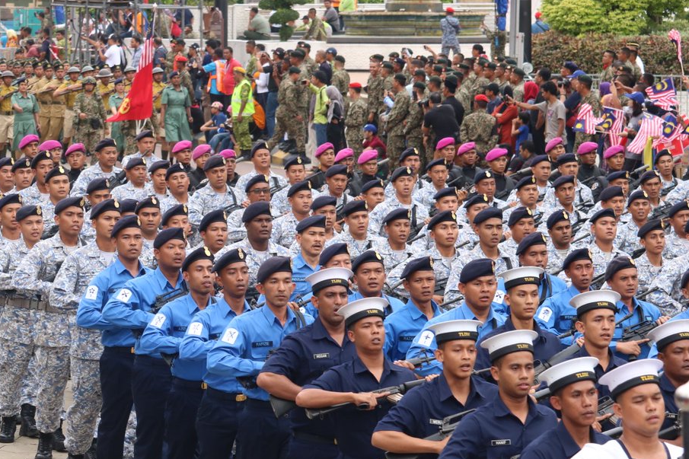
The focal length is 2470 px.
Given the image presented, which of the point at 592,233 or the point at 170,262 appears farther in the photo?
the point at 592,233

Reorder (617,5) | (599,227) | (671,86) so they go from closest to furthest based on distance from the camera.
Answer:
(599,227), (671,86), (617,5)

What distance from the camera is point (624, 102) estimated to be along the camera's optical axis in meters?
32.7

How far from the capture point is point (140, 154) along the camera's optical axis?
94.3ft

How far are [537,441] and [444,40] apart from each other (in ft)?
131

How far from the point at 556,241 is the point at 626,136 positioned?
9926mm

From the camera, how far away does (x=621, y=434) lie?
10.3 m

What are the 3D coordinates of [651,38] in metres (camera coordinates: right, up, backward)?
(6.77, 4.22, -54.60)

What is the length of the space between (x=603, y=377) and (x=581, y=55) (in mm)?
45291

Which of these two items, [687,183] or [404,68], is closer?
[687,183]

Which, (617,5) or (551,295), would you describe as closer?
(551,295)

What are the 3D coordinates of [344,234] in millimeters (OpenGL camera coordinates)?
(0, -46, -21215)

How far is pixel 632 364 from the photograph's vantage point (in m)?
9.87

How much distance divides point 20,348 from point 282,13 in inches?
1885

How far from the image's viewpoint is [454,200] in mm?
22441

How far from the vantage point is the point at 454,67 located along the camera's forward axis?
41.4 meters

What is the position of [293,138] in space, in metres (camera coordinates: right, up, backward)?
(-0.85, 1.52, -41.02)

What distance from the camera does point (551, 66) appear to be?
54.8 m

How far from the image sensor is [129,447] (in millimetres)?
17179

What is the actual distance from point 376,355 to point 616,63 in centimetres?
2374

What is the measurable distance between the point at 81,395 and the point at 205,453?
9.25 feet

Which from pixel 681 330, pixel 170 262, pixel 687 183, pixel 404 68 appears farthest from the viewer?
pixel 404 68

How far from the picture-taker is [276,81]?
1734 inches
